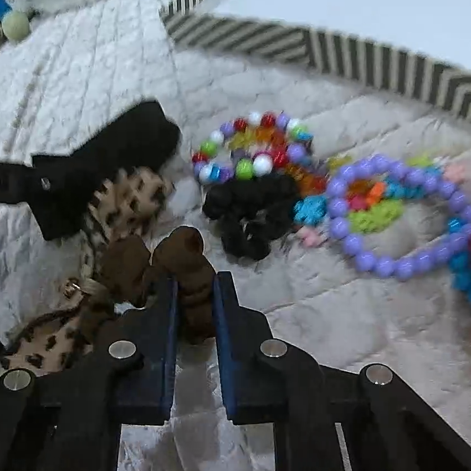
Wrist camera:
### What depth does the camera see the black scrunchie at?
14.4 cm

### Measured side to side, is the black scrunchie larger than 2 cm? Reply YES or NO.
YES

